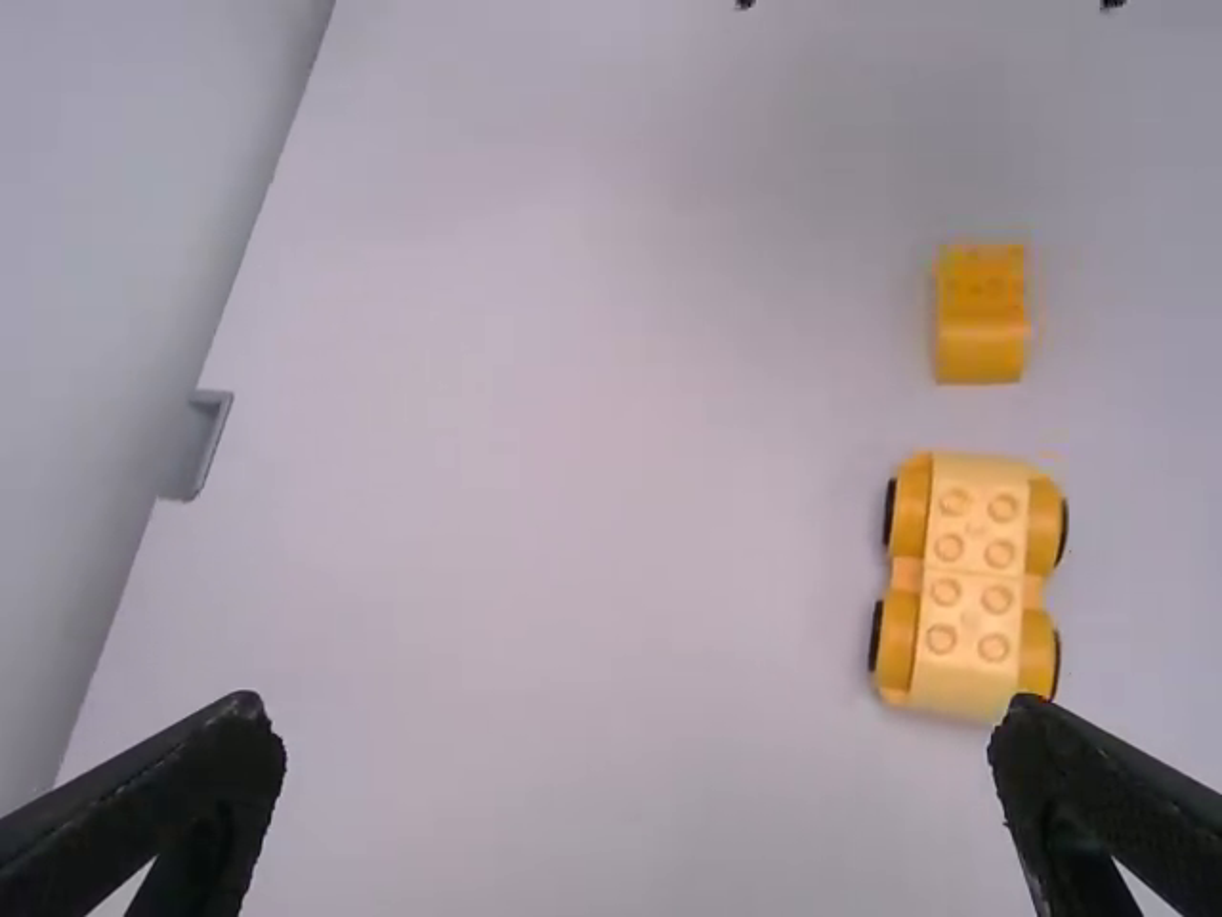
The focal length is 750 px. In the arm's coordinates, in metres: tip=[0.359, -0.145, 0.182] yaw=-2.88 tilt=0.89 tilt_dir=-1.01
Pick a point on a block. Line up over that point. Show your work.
Block: pixel (984, 316)
Where the gripper would land: (823, 752)
Offset right in the image ≈ 0.081 m
Offset up in the image ≈ 0.159 m
Image right, in the arm's axes = (cos(yaw), sin(yaw)) = (cos(-2.88), sin(-2.88)) = (-0.966, -0.259)
Image up, in the arm's axes = (-sin(yaw), cos(yaw)) = (0.259, -0.966)
Move = offset right × image right + offset up × image up = 0.081 × (-0.966, -0.259) + 0.159 × (0.259, -0.966) = (-0.037, -0.175) m
New position = tip + move = (0.359, -0.145) + (-0.037, -0.175) = (0.322, -0.320) m
Distance to move = √((-0.037)² + (-0.175)²) = 0.179 m
Lined up already (within 0.02 m)? 0.179 ≥ 0.02, so no
